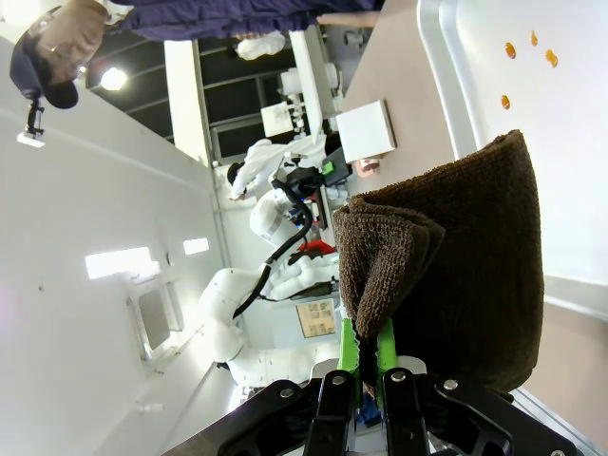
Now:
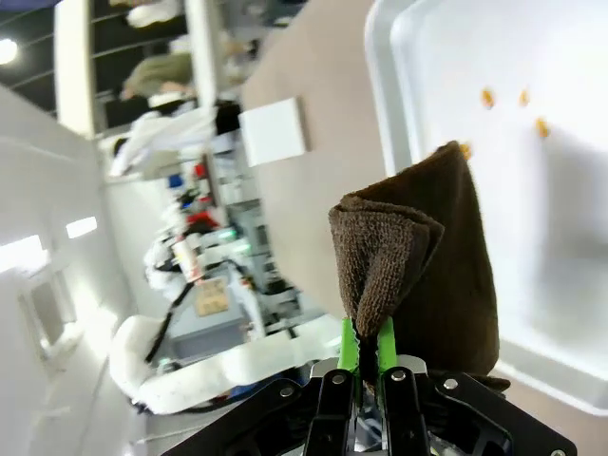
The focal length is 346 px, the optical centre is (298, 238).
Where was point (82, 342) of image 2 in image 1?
[185, 350]
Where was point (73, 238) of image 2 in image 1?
[188, 255]
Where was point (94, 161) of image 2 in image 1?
[211, 186]
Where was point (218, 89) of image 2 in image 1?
[326, 112]
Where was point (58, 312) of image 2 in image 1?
[165, 319]
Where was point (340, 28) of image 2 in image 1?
[406, 26]
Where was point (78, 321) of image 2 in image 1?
[184, 331]
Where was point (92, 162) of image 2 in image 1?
[209, 187]
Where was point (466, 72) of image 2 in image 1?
[491, 33]
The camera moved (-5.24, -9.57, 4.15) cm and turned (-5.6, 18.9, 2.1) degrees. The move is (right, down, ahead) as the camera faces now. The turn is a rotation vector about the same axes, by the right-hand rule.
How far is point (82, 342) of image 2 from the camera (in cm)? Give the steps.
In image 1: (185, 350)
Lens distortion: too large to triangulate
Depth by eye ≈ 292.6 cm
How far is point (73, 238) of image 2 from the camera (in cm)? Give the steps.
In image 1: (188, 255)
Lens distortion: too large to triangulate
Depth by eye ≈ 351.6 cm
